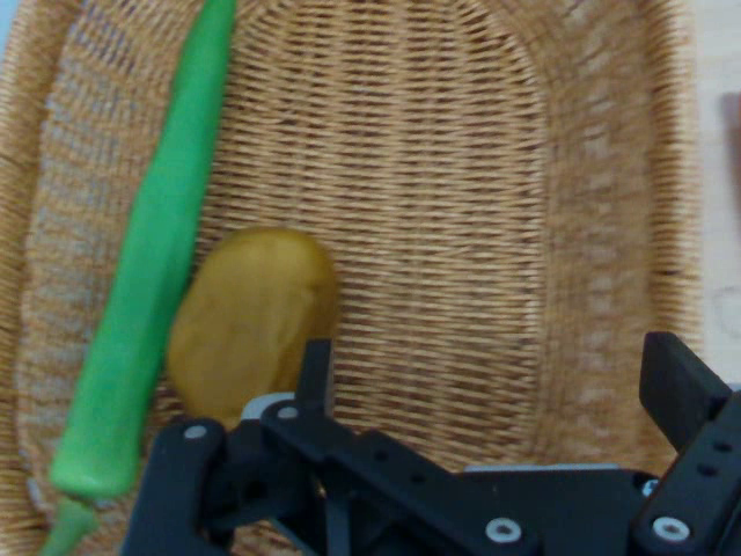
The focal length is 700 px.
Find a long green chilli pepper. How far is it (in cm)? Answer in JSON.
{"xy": [145, 278], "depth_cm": 28.6}
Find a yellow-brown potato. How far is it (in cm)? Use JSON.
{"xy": [249, 319], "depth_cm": 26.7}
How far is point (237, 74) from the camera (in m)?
0.335
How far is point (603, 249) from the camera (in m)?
0.278
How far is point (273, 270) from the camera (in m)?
0.271
